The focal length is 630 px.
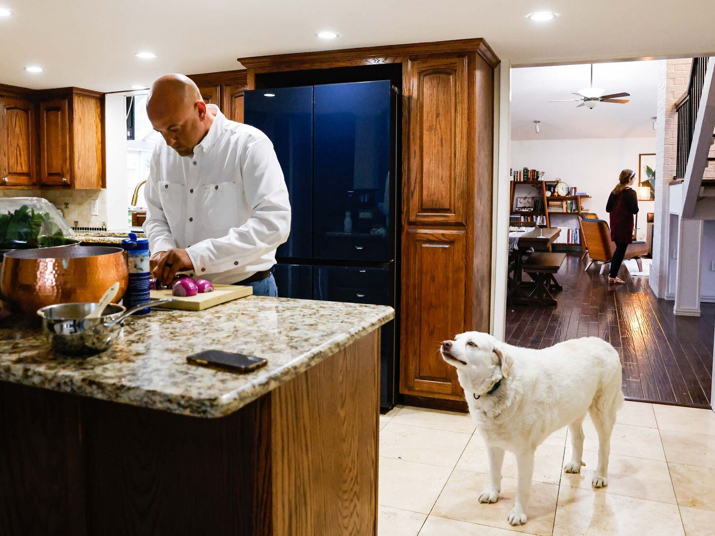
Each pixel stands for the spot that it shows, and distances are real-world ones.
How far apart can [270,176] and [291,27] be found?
4.81 feet

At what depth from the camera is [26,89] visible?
5098mm

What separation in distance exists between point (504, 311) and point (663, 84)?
15.5 ft

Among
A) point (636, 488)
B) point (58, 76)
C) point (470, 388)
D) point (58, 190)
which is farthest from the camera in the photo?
point (58, 190)

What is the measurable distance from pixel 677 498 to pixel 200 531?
7.42 ft

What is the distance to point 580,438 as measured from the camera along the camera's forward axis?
286 centimetres

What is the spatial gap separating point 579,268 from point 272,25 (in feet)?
26.7

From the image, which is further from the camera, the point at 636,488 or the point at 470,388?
the point at 636,488

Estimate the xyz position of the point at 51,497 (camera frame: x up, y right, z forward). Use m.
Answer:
(-0.44, -0.58, 1.19)

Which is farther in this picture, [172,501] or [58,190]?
[58,190]

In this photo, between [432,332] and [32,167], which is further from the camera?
[32,167]

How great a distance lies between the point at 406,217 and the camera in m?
3.72

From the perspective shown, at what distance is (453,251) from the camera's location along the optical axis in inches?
144

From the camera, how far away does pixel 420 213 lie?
12.1ft

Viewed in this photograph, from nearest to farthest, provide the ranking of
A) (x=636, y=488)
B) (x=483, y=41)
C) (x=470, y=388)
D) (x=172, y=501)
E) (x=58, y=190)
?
(x=172, y=501) → (x=470, y=388) → (x=636, y=488) → (x=483, y=41) → (x=58, y=190)

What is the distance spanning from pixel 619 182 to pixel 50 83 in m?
7.23

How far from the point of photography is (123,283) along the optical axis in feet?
4.64

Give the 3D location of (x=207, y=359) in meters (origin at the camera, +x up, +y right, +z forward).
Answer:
(-0.15, -0.25, 1.04)

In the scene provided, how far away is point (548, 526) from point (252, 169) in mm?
1725

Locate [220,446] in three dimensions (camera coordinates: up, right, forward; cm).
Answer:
(-31, -24, 109)

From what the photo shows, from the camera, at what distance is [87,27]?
3310 mm

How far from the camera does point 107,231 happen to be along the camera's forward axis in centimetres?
542

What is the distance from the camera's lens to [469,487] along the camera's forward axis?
2.74 m
